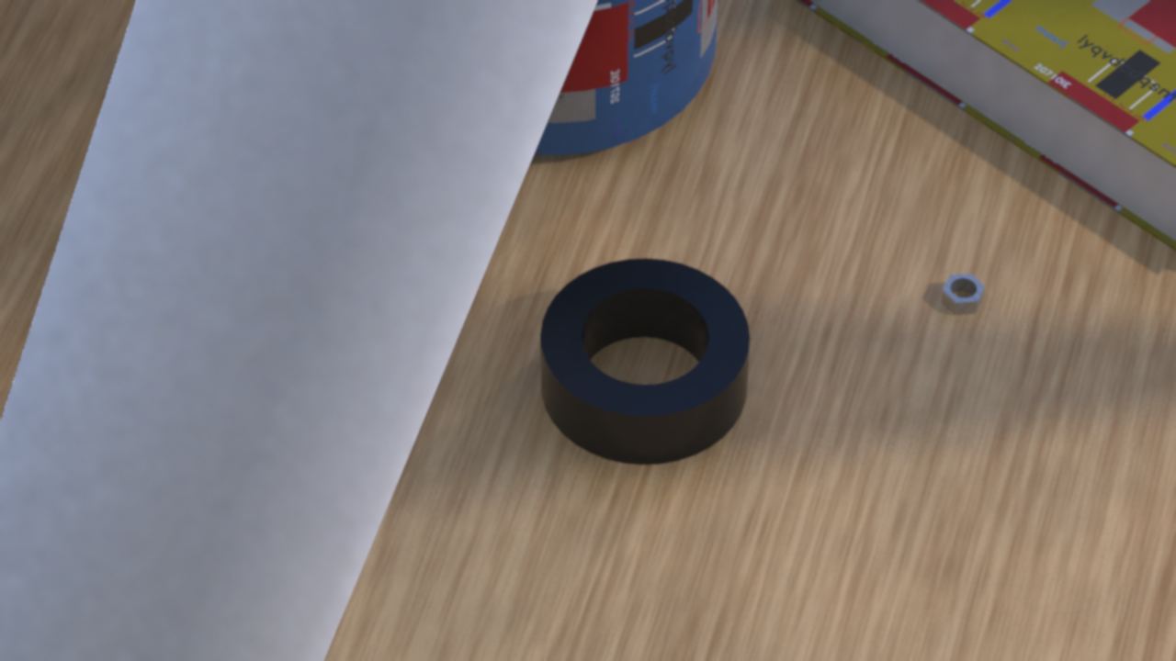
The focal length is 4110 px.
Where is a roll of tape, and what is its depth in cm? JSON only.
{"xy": [638, 408], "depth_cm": 101.4}
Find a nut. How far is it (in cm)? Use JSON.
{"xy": [965, 285], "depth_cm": 106.4}
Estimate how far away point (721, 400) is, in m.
1.021
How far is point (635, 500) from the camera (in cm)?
102.0
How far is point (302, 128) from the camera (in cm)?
65.6
